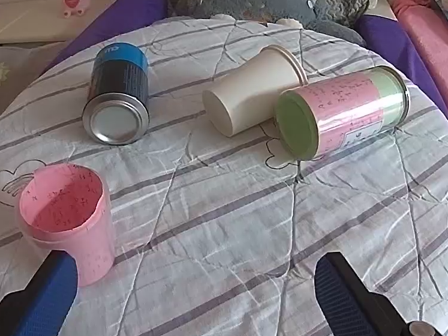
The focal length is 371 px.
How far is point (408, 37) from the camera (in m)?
0.871
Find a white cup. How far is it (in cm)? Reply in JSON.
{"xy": [250, 98], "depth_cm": 34.7}
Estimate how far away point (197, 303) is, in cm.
24.4
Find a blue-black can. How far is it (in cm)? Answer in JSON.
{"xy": [120, 91], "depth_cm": 33.7}
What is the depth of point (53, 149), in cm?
36.8
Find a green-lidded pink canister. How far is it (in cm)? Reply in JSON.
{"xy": [339, 110], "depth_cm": 30.8}
